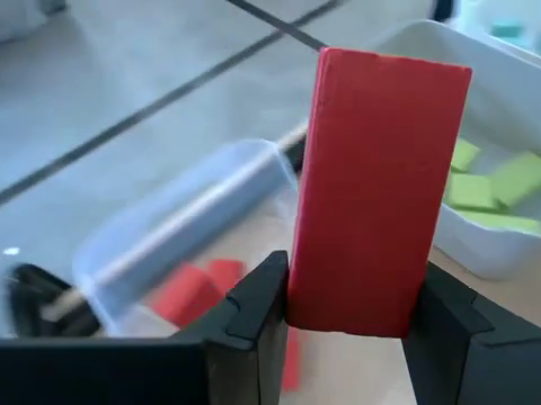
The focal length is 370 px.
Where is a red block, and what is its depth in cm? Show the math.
Location: (377, 191)
Opposite edges: (352, 333), (396, 57)
Size in pixels = √((396 - 352)² + (333 - 57)²) = 279 px
Physical size ≈ 6.0 cm
Distance from the camera = focal length × physical size / size in pixels = 370 × 6.0 / 279 = 8.0 cm
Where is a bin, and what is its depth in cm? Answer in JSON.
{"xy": [161, 241], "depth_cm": 26.4}
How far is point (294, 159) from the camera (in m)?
0.323
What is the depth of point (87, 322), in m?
0.255
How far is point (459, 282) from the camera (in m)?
0.083
